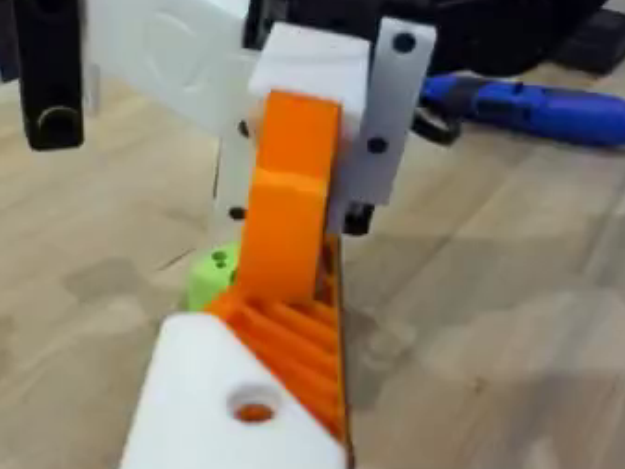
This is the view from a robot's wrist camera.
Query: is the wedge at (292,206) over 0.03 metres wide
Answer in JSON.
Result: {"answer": false}
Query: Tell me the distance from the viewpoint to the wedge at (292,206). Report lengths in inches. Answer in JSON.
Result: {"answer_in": 6.1}
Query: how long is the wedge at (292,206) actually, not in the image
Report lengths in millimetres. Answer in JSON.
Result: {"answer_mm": 51}
